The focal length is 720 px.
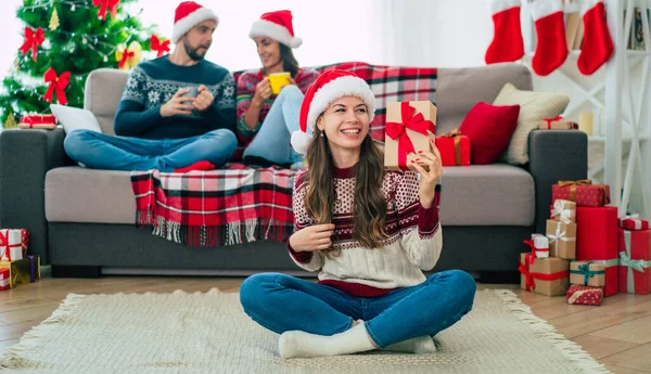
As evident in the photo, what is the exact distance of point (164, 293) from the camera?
2.41m

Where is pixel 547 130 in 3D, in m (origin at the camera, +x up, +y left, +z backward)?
(0.20, -0.79, -2.57)

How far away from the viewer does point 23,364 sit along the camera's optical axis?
5.11 feet

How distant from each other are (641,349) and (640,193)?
2.22m

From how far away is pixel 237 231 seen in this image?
260 cm

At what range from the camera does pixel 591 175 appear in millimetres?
3658

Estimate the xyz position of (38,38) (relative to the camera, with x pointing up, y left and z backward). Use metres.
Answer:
(0.81, 1.56, -3.90)

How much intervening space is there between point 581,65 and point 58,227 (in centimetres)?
251

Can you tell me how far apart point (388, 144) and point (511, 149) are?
1266mm

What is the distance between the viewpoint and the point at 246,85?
326 centimetres

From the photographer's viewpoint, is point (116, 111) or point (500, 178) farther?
point (116, 111)

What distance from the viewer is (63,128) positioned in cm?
291

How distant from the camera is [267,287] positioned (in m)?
1.61

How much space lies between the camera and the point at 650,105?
3.61 m

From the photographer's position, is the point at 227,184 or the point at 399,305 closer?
the point at 399,305

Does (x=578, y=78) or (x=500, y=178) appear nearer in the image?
(x=500, y=178)

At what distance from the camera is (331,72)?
1.77 metres

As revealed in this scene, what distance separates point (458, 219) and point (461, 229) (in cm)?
5

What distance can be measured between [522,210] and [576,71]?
1698 millimetres

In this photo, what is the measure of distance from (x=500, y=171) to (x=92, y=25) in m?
2.58

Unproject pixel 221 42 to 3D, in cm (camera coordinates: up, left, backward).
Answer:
(95, 68, -471)

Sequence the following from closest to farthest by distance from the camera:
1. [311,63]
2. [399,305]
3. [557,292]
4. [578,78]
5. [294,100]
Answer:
[399,305] → [557,292] → [294,100] → [578,78] → [311,63]

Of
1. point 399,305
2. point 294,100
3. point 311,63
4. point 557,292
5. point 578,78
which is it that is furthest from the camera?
point 311,63
